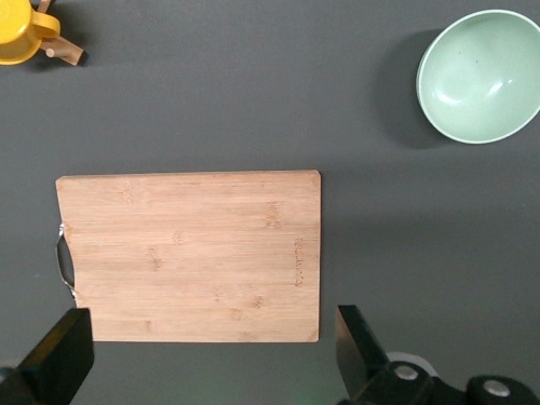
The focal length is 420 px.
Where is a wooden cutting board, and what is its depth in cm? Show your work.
Position in the image: (199, 256)
Edge pixels: (71, 256), (319, 256)
Apparent size = 319 − 71 = 248 px
Real size ≈ 32.5 cm
Distance = focal length × real size / apparent size = 420 × 32.5 / 248 = 55.0 cm
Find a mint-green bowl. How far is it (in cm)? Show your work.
Position in the image: (484, 78)
Edge pixels: (442, 32), (529, 119)
Apparent size = √((529 − 442)² + (119 − 32)²) = 123 px
Real size ≈ 13.1 cm
Distance = focal length × real size / apparent size = 420 × 13.1 / 123 = 44.7 cm
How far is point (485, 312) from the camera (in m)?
0.556
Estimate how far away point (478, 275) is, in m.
0.542
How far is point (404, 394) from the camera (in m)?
0.096
